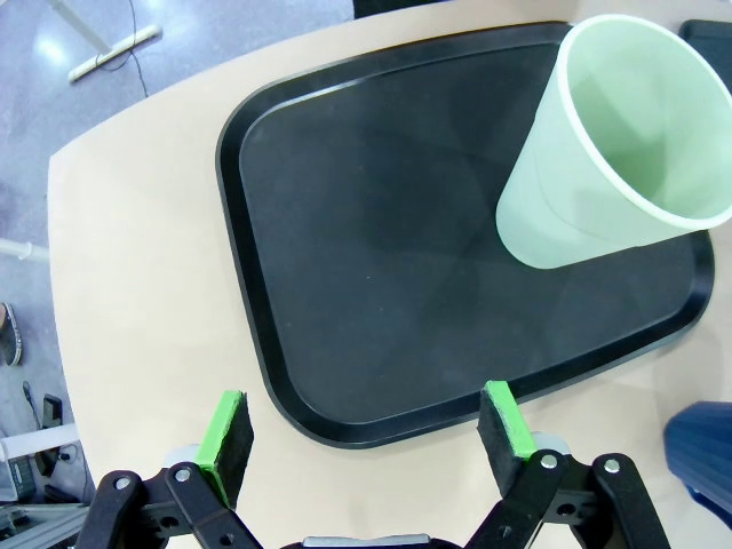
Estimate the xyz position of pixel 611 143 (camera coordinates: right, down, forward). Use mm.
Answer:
(133, -75, 187)

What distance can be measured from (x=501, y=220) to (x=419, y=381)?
0.381 ft

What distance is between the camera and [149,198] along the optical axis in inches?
11.80

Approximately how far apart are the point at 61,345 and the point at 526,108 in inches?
17.07

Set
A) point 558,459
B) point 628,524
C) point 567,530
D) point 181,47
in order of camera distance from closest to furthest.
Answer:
point 628,524
point 558,459
point 567,530
point 181,47

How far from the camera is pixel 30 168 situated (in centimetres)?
138.9

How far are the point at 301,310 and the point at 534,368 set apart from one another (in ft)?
0.527

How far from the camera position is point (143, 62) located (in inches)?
53.57

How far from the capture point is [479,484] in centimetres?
25.2

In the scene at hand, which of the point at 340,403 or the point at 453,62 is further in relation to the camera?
the point at 453,62

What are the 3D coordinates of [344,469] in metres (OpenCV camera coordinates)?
(-0.014, 0.127, 0.262)

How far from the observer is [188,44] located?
52.84 inches

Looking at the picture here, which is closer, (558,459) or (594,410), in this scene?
(558,459)

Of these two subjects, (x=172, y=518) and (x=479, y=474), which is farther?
(x=479, y=474)

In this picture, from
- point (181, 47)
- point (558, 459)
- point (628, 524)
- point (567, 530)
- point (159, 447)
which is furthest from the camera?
point (181, 47)

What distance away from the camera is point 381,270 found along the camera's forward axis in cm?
27.2

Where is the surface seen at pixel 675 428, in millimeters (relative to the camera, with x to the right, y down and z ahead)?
(230, 109, 231)

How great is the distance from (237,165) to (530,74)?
0.778ft

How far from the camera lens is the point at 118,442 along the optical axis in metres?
0.279

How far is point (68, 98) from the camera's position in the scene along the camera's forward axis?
4.603 ft

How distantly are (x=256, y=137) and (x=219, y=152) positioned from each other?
0.031 metres

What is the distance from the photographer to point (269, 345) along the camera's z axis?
26.5 cm

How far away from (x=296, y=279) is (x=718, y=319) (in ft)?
1.101
